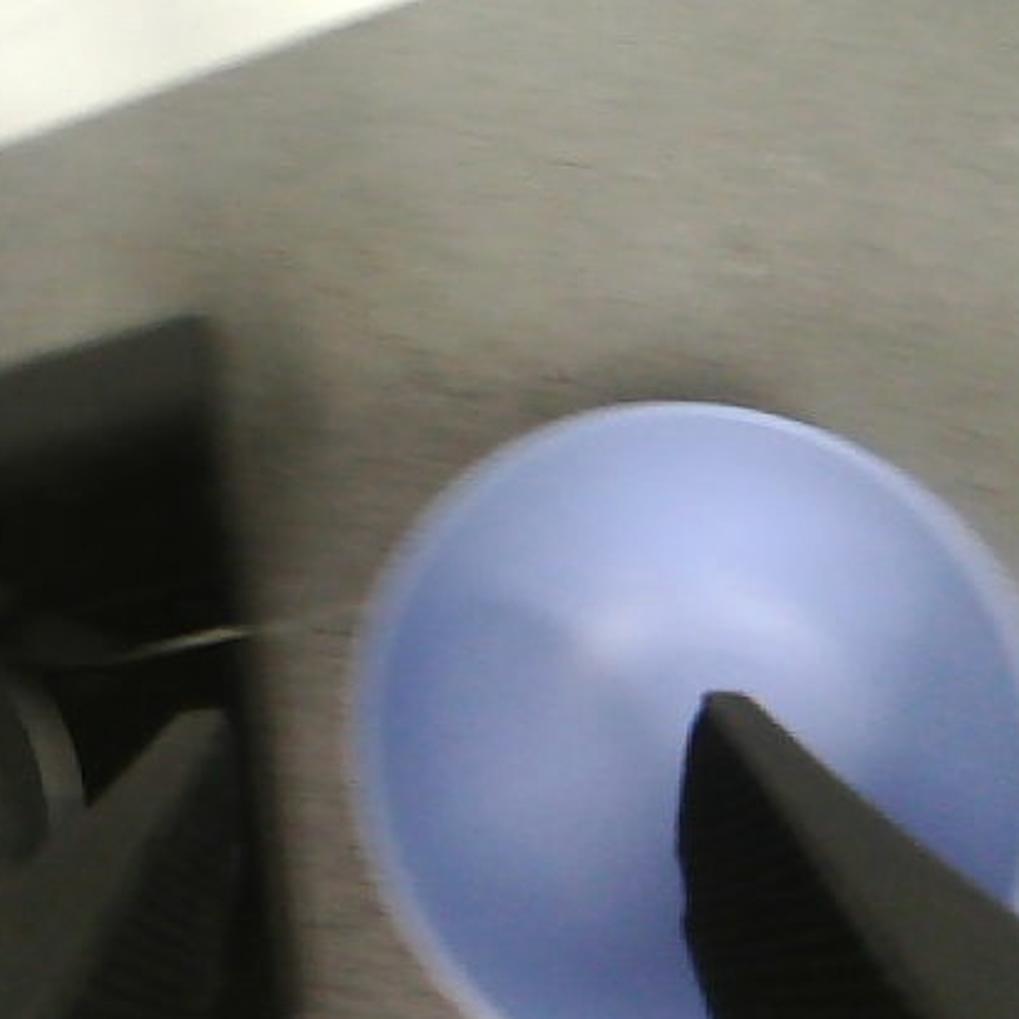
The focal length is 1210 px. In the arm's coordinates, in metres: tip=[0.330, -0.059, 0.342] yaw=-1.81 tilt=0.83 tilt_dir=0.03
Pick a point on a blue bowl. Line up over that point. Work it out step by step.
Blue bowl: at (648, 559)
Spot straight below the gripper: (726, 930)
Offset right in the image ≈ -0.007 m
Offset up in the image ≈ 0.092 m
Image right, in the arm's axes = (cos(yaw), sin(yaw)) = (cos(-1.81), sin(-1.81)) = (-0.237, -0.972)
Image up, in the arm's axes = (-sin(yaw), cos(yaw)) = (0.972, -0.237)
Move = offset right × image right + offset up × image up = -0.007 × (-0.237, -0.972) + 0.092 × (0.972, -0.237) = (0.091, -0.015) m
Goal = tip + move = (0.330, -0.059) + (0.091, -0.015) = (0.421, -0.074) m
Length of the move = √(0.091² + (-0.015)²) = 0.092 m
Lined up before the move (within 0.02 m)? 0.092 ≥ 0.02, so no
